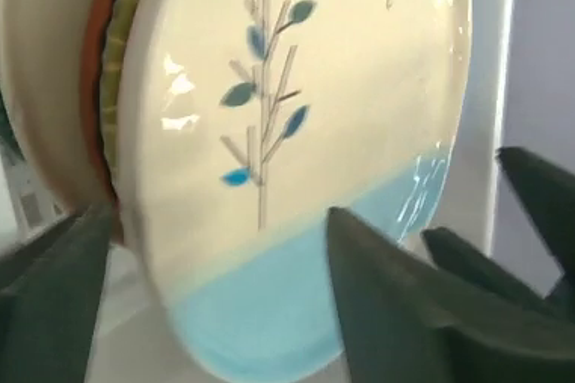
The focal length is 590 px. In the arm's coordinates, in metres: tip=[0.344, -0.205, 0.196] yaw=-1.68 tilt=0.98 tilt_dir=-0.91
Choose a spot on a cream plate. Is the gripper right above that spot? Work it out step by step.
Cream plate: at (295, 77)
Where the gripper would land: (152, 196)
Offset right in the picture ≈ 0.060 m
Offset up in the picture ≈ 0.028 m
Picture right, in the arm's axes = (cos(yaw), sin(yaw)) = (cos(-1.68), sin(-1.68)) = (-0.109, -0.994)
Picture up, in the arm's axes = (-sin(yaw), cos(yaw)) = (0.994, -0.109)
Move = offset right * picture right + offset up * picture up = 0.060 * (-0.109, -0.994) + 0.028 * (0.994, -0.109) = (0.021, -0.063) m
Target = tip + move = (0.344, -0.205) + (0.021, -0.063) = (0.365, -0.268) m
Length of the move = sqrt(0.021^2 + (-0.063)^2) = 0.066 m
Lined up (within 0.02 m)? 0.066 >= 0.02, so no
